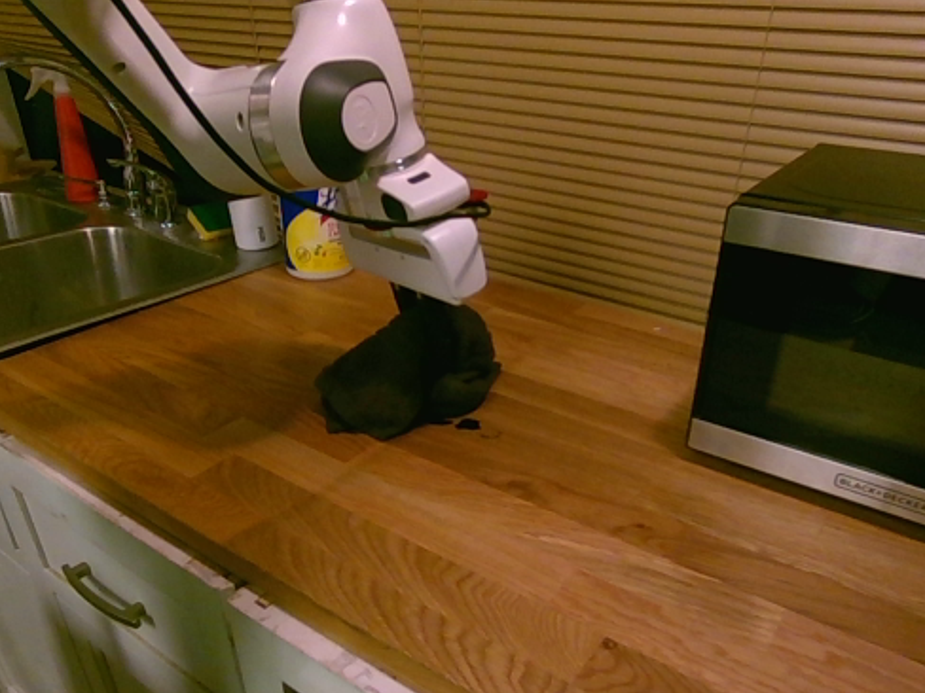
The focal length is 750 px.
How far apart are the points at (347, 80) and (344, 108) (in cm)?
2.0
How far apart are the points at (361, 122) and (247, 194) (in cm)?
11.9
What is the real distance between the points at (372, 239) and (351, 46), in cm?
19.6
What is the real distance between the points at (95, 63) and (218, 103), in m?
0.08
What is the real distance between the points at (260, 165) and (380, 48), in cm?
13.6
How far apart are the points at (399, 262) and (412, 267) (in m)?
0.02
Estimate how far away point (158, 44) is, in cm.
53.6
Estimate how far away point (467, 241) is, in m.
0.64
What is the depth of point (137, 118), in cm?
56.1
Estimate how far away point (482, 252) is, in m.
0.65
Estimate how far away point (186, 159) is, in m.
0.58
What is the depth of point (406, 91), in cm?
61.9
